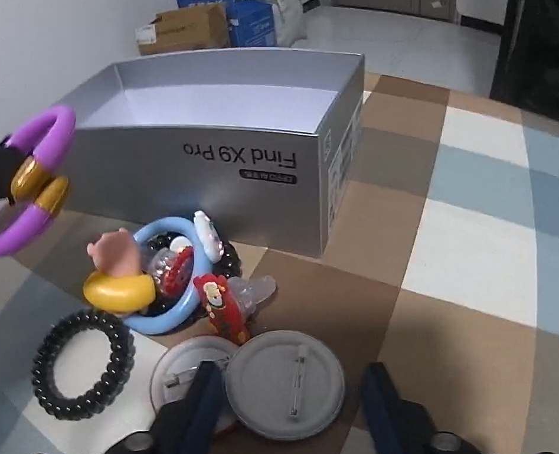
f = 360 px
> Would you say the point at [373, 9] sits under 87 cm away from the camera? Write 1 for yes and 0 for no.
0
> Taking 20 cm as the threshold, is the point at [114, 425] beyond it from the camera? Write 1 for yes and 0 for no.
0
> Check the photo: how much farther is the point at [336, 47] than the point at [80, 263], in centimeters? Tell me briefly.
Something like 136.3 cm.
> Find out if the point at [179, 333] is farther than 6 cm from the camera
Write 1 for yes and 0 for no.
1
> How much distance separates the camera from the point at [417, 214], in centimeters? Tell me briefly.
Around 17.6 cm.
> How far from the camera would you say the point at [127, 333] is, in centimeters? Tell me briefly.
Maybe 14.1 cm.
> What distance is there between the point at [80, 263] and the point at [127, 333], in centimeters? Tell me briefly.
About 6.3 cm apart.
